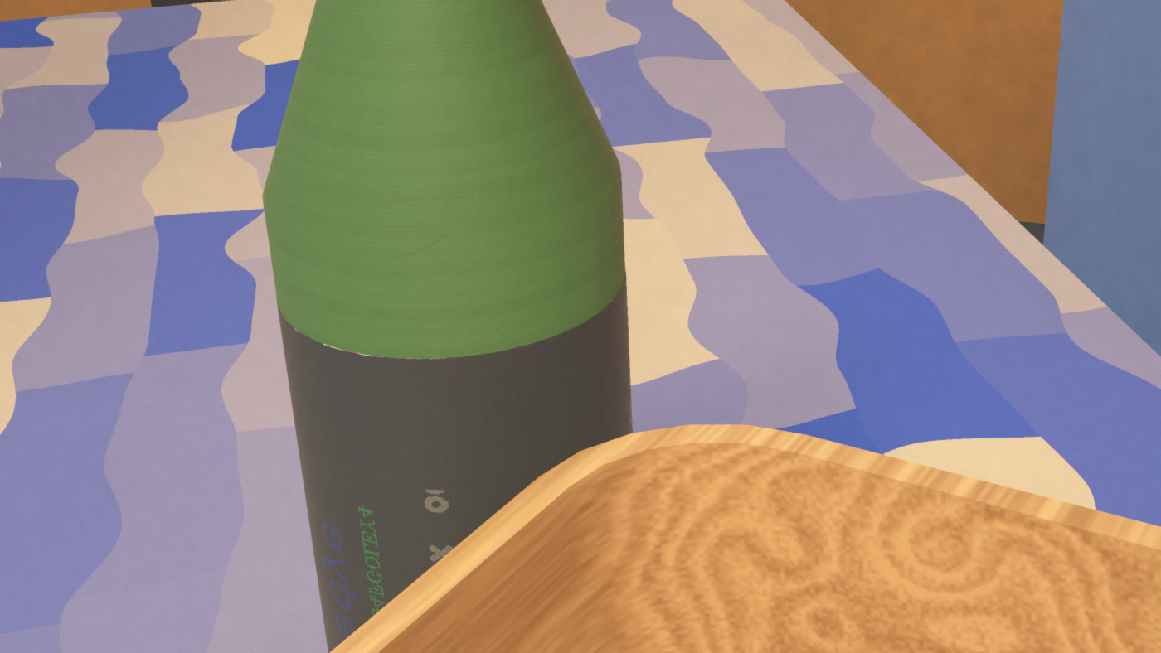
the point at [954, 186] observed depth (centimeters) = 51.0
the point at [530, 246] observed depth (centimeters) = 21.4
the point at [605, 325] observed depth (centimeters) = 23.0
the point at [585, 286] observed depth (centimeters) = 22.4
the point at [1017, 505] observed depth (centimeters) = 18.9
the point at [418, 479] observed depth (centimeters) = 22.7
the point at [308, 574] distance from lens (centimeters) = 33.8
